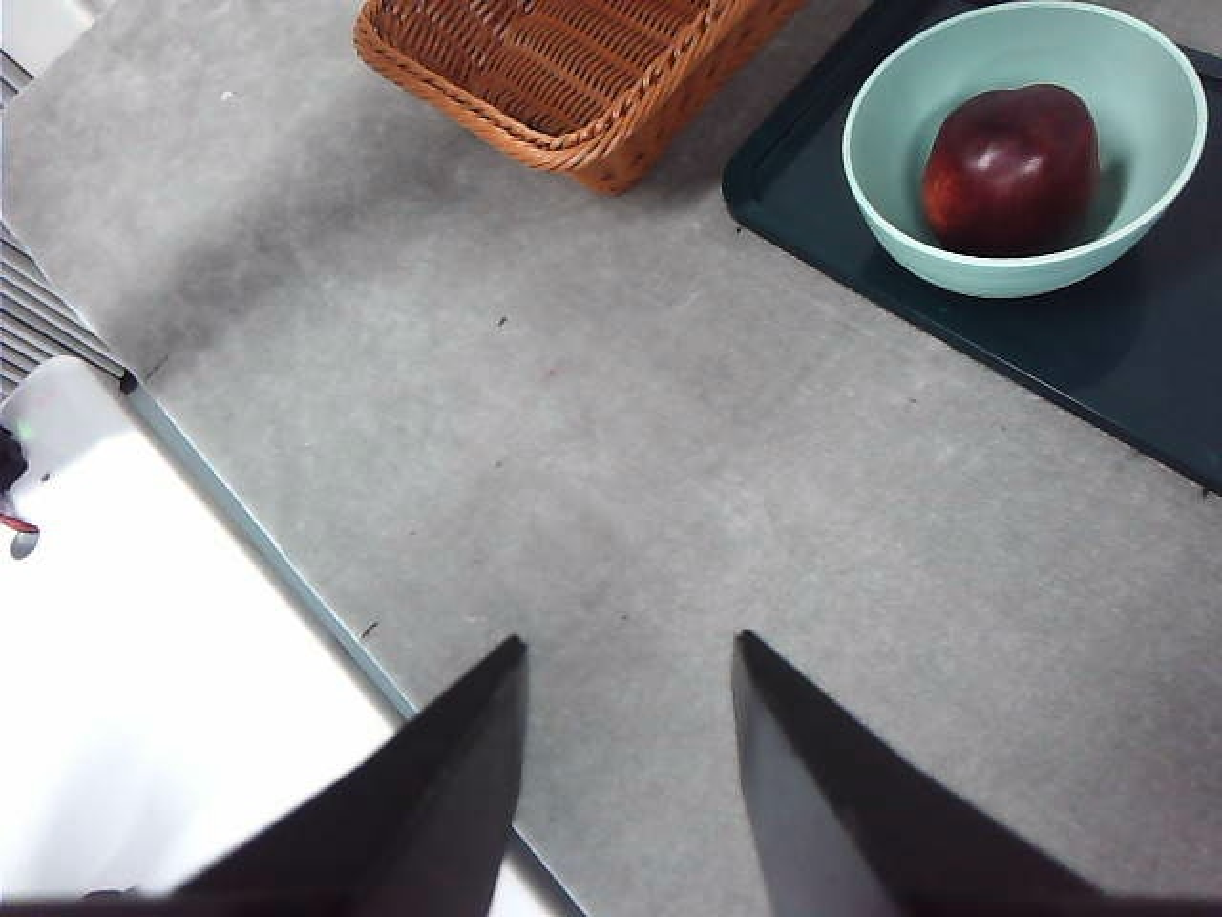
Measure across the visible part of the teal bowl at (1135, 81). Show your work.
Physical span: about 12.1 cm
Edge pixels: (867, 222), (1188, 62)
Span in the image = sqrt((1188 - 867)^2 + (222 - 62)^2) = 359 px
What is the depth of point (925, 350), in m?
0.352
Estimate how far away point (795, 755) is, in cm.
8.8
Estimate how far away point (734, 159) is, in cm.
41.3
